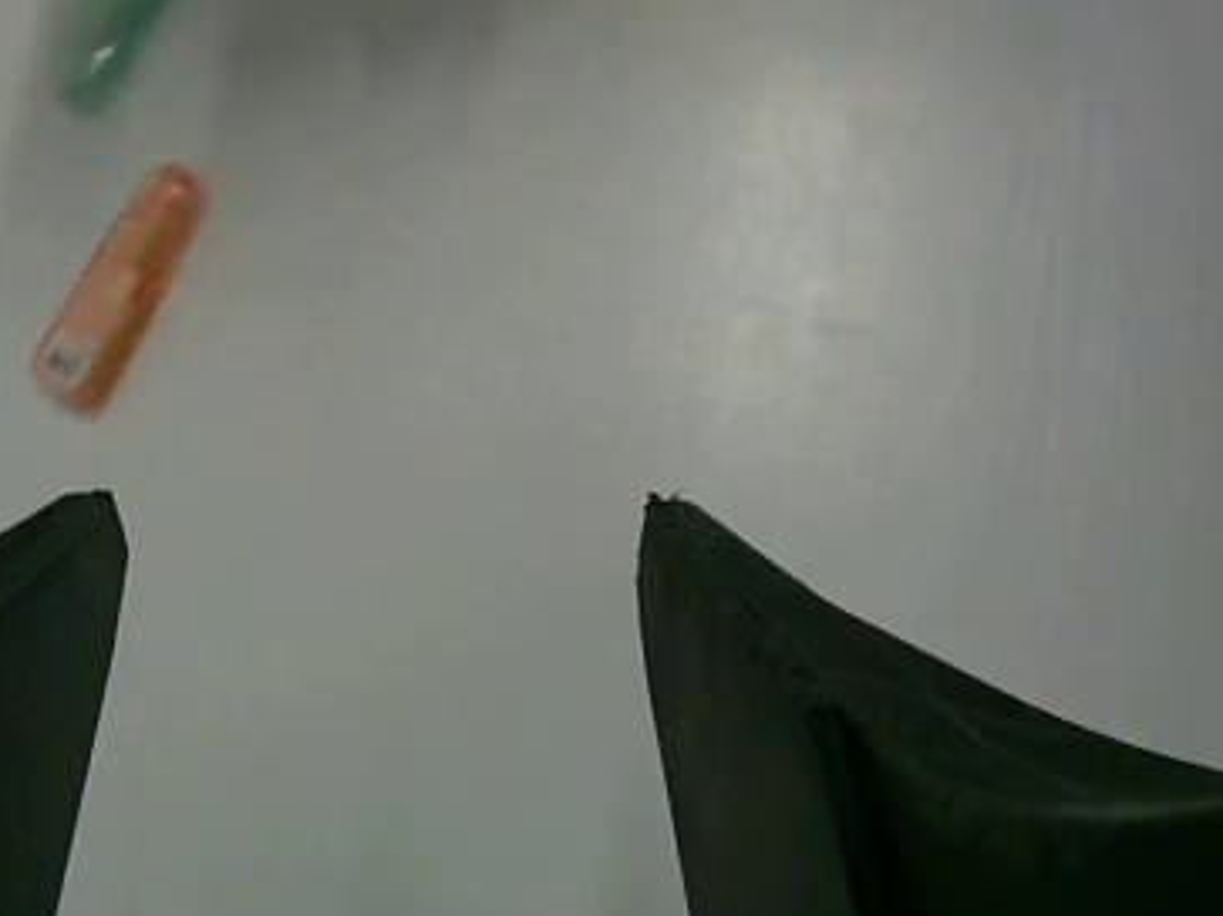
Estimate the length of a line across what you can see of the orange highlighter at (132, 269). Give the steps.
True size ≈ 8.5 cm
Opposite edges: (59, 398), (189, 170)
Apparent size = √((189 - 59)² + (398 - 170)²) = 262 px
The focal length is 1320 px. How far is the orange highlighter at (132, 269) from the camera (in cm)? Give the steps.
Depth = focal length · true size / apparent size = 1320 · 8.5 / 262 = 42.8 cm
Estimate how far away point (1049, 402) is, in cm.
34.0
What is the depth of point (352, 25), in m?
0.429
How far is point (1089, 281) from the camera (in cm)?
34.2
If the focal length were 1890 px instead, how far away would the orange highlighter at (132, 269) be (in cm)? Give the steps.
Depth = focal length · true size / apparent size = 1890 · 8.5 / 262 = 61.3 cm
